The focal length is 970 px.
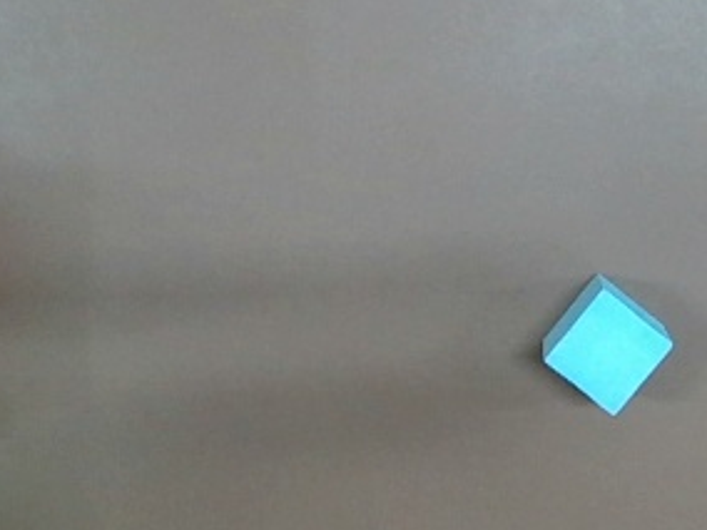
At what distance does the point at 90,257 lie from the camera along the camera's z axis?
70.8cm

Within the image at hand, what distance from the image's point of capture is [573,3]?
0.617 metres

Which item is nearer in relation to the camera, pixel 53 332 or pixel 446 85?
pixel 446 85

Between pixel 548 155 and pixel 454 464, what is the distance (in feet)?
0.747

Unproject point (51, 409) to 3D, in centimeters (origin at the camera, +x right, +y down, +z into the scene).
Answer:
(-20.9, 10.1, 73.3)

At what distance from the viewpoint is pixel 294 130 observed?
666mm

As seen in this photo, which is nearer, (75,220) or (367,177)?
(367,177)

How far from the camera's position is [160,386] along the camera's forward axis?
0.715 metres

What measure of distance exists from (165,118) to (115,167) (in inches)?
1.94

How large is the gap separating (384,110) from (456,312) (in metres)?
0.146

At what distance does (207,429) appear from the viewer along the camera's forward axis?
0.714m

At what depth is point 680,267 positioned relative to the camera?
63.2 cm

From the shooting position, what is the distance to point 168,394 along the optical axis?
28.15 inches

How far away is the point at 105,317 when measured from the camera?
0.714 meters

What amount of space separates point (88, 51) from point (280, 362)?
24.7cm

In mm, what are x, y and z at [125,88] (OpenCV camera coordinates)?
(-150, -120, 683)

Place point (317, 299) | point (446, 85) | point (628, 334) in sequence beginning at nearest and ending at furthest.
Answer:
point (628, 334) → point (446, 85) → point (317, 299)

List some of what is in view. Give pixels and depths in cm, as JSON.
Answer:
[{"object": "light blue block", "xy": [608, 344], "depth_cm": 59.2}]
